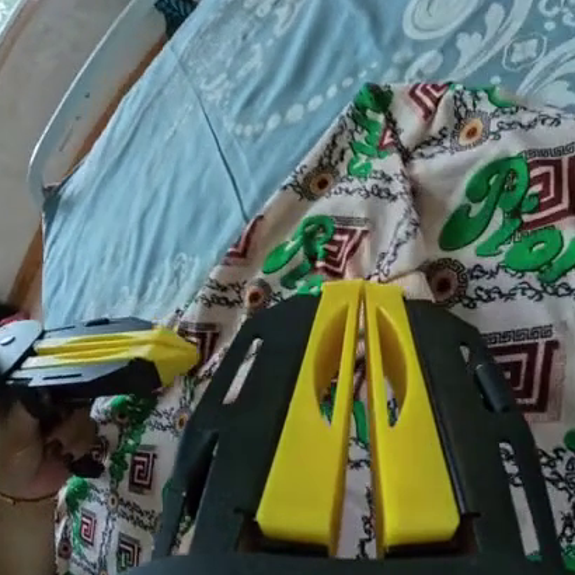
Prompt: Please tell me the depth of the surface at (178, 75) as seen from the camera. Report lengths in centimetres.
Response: 55.4 cm

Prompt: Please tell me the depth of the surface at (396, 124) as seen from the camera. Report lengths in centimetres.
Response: 23.3 cm

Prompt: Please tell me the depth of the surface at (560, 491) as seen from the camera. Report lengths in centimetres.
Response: 12.3 cm

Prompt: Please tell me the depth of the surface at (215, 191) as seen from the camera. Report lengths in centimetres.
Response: 36.9 cm

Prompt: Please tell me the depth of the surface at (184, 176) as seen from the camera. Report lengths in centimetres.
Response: 42.5 cm

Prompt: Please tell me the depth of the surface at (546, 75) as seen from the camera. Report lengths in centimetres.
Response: 17.4 cm

